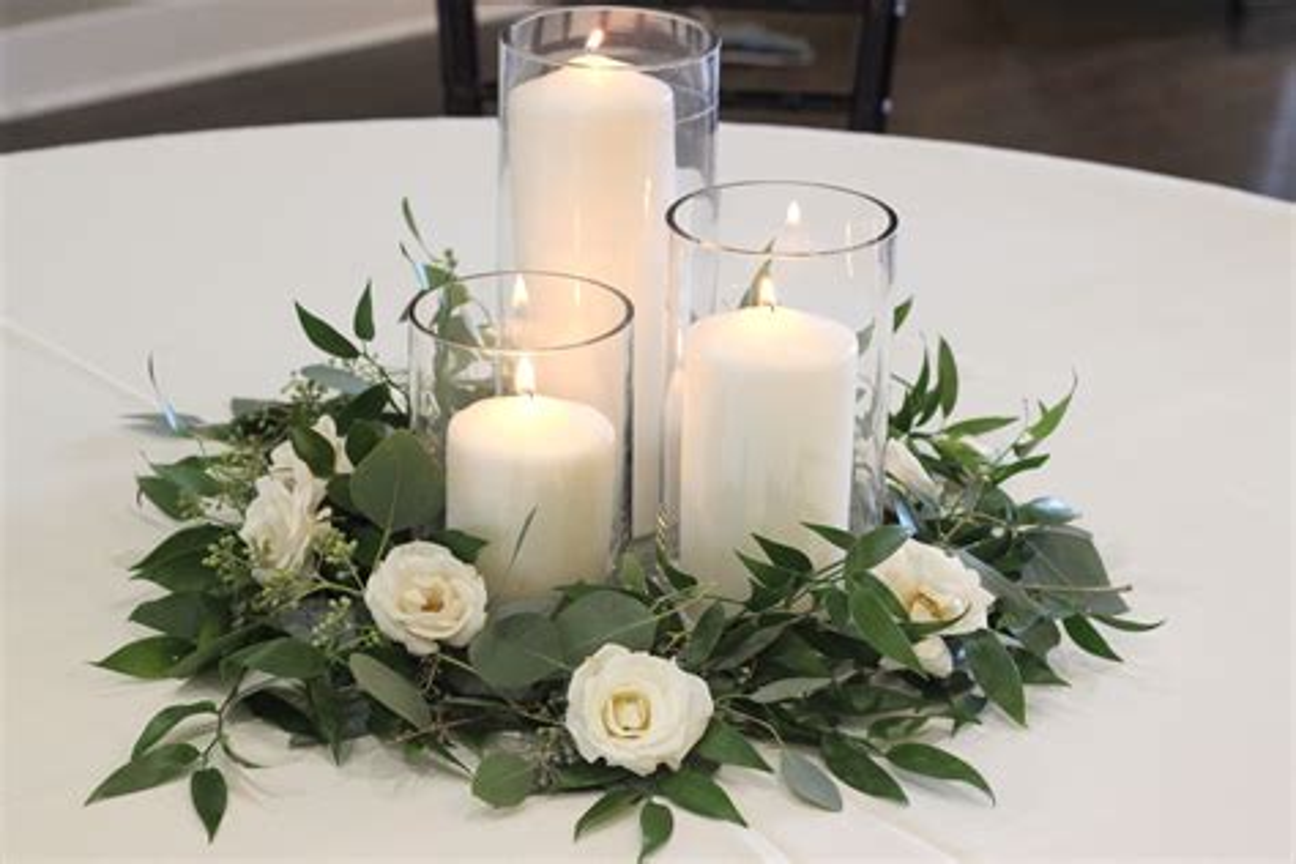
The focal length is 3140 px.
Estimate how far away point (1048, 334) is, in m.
1.75
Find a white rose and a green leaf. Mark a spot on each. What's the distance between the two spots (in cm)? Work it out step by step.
White rose: pixel (635, 709), depth ≈ 126.8 cm
Green leaf: pixel (146, 772), depth ≈ 127.1 cm
Difference in the image plane ≈ 20.0 cm
Depth difference = 127.1 − 126.8 = 0.3 cm
Total distance = √(difference in the image plane² + depth difference²) = √(20.0² + 0.3²) = 20.0 cm
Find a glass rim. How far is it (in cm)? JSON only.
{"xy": [775, 252], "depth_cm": 130.2}
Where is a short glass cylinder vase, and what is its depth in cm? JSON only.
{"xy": [775, 373], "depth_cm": 133.7}
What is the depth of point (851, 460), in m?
1.37
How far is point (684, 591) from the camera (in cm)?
135.1
